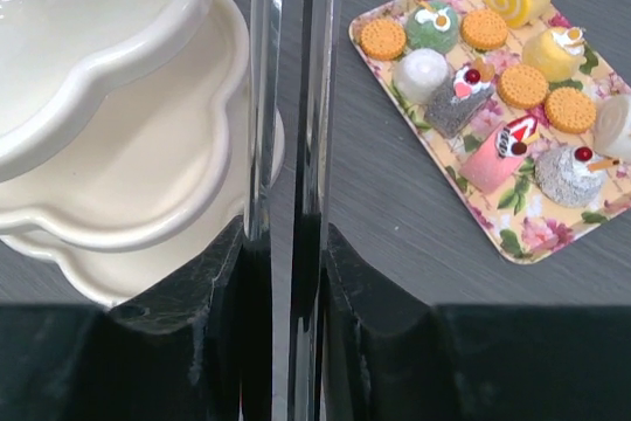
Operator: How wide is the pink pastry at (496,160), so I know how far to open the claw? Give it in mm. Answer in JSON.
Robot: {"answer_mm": 34}
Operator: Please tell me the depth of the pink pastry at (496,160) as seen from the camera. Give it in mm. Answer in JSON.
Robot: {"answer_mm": 385}
